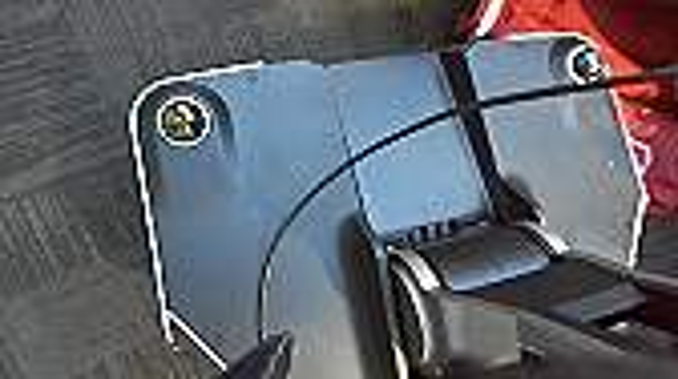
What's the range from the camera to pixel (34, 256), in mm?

597 millimeters

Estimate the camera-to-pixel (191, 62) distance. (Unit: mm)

695 millimeters

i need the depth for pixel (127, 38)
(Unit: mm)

661 millimeters

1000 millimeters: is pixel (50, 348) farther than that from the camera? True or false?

False

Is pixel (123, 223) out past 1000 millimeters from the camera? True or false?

False

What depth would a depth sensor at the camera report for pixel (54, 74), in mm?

625 millimeters

